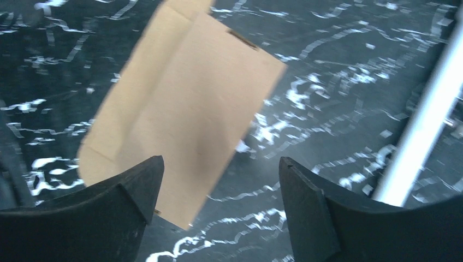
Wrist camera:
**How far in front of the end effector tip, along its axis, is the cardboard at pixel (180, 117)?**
6.6 centimetres

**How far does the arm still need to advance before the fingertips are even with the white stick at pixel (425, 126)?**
8.2 centimetres

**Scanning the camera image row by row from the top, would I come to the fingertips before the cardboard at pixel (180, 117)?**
nope

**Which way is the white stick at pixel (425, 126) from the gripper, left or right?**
right

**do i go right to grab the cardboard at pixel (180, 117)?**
nope

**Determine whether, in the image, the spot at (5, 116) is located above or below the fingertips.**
above

